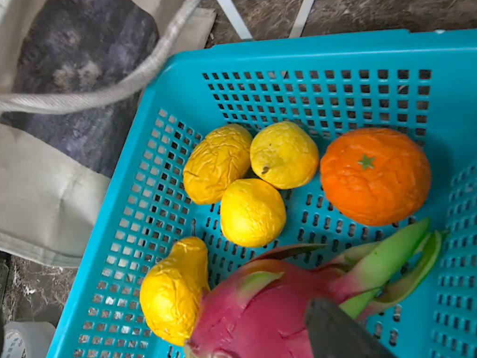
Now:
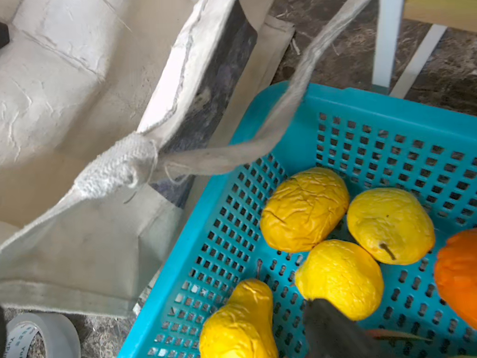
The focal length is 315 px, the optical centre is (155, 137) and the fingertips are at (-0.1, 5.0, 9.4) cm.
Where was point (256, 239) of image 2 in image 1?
[188, 202]
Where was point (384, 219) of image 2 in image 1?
[268, 148]
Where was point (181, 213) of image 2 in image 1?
[105, 181]
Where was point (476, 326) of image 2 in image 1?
[356, 219]
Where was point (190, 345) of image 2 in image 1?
[136, 306]
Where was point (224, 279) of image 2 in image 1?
[163, 242]
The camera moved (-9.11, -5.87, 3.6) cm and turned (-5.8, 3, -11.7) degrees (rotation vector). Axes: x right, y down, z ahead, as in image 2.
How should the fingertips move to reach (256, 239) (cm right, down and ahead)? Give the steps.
Match in image 1: (188, 202)
Lens distortion: small
Without the rotation = (188, 202) rotated by (5.8, -3, 11.7) degrees = (161, 173)
Parallax in x = 161 - 256 = -95 px
Pixels from centre = 161 - 155 = 6 px
Depth = (focal length × move right - pixels from centre × move ahead) / parallax = (315 × (-9.11) - 6 × 3.6) / (-95) = (-2869.65 - 21.6) / (-95) = -2891.25 / (-95) = 30.4 cm
Right of the camera ≈ 9.7 cm
Down from the camera ≈ 9.2 cm
From the fingertips = (right, down, depth) - fingertips = (9.7, 9.2, 30.4) - (-0.1, 5.0, 9.4) = (9.8, 4.2, 21.0) cm
Between the fingers? no
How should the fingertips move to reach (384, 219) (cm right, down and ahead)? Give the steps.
Match in image 1: (268, 148)
Lens distortion: small
Without the rotation = (268, 148) rotated by (5.8, -3, 11.7) degrees = (248, 137)
Parallax in x = 248 - 384 = -136 px
Pixels from centre = 248 - 155 = 93 px
Depth = (focal length × move right - pixels from centre × move ahead) / parallax = (315 × (-9.11) - 93 × 3.6) / (-136) = (-2869.65 - 334.8) / (-136) = -3204.45 / (-136) = 23.6 cm
Right of the camera ≈ 17.3 cm
Down from the camera ≈ 5.8 cm
From the fingertips = (right, down, depth) - fingertips = (17.3, 5.8, 23.6) - (-0.1, 5.0, 9.4) = (17.4, 0.8, 14.2) cm
Between the fingers? no
